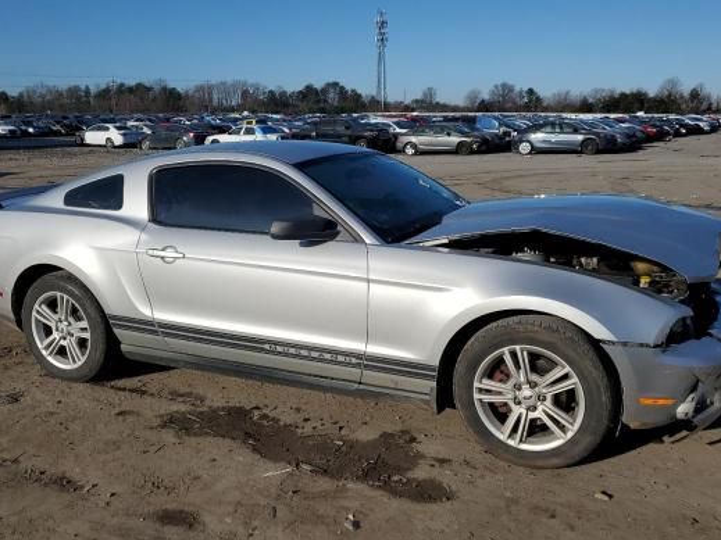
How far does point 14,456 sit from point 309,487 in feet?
5.26

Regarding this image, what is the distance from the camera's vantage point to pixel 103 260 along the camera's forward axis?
439 centimetres

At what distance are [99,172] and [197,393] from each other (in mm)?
1598

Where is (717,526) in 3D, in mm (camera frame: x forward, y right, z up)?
(2980, 1491, -1073)

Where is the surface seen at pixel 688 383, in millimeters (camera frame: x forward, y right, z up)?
(3227, 1480, -514)

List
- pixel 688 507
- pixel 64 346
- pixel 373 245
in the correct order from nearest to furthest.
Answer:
pixel 688 507 < pixel 373 245 < pixel 64 346

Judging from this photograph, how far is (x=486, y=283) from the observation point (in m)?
3.44

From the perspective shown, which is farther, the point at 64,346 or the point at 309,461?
the point at 64,346

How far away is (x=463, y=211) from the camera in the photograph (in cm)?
442

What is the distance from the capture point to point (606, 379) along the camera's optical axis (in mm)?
3258

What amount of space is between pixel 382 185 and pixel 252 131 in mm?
30528

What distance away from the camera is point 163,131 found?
40.4 metres

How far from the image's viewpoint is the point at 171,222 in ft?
14.2

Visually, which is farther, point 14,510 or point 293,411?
point 293,411

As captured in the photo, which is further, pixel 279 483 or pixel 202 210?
pixel 202 210

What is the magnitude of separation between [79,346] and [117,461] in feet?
4.09

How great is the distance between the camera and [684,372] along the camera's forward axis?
3.20 meters

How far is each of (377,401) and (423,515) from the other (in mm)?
1127

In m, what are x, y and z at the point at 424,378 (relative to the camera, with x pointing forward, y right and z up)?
(3.63, 0.32, -0.55)

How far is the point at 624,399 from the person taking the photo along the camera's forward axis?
10.8ft

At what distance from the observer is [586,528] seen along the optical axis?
2.99m

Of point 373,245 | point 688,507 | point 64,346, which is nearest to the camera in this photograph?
point 688,507

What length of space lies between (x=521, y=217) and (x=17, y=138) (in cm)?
6057
